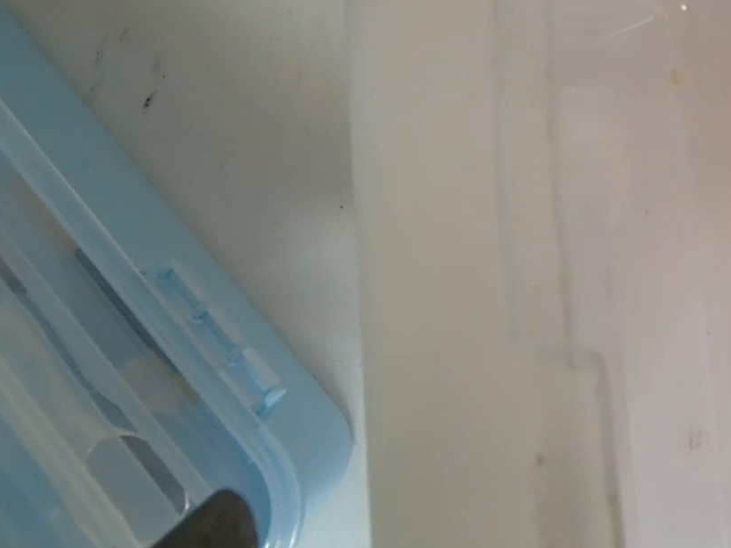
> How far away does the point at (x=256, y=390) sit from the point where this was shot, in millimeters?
About 199 mm.
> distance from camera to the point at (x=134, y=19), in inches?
About 11 in.
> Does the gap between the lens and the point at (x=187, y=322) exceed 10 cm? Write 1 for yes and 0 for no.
1
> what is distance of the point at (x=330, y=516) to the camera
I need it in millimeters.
About 259 mm.
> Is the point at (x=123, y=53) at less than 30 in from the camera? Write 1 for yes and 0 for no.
1
